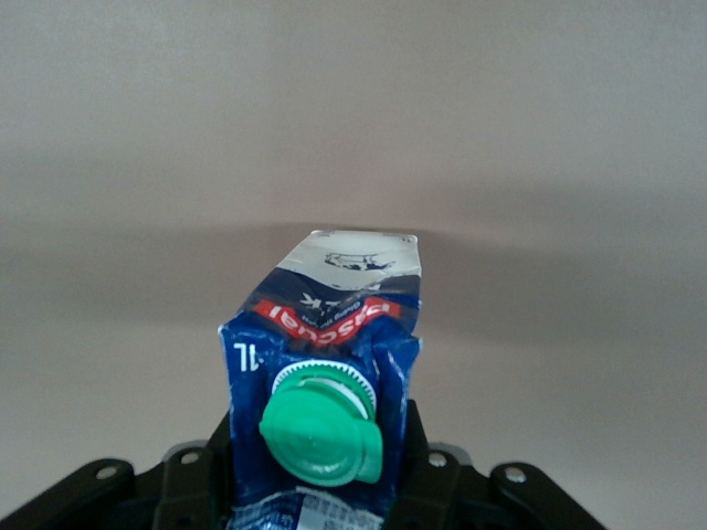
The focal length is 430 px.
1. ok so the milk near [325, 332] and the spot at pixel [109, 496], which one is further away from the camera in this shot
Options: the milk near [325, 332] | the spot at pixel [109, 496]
the milk near [325, 332]
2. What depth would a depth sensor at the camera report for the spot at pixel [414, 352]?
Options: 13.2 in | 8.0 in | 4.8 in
4.8 in
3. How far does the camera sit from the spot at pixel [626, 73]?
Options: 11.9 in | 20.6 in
11.9 in
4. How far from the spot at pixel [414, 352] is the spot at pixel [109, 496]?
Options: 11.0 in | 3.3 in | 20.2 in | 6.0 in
3.3 in
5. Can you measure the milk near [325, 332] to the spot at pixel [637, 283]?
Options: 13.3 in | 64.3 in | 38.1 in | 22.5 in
13.3 in
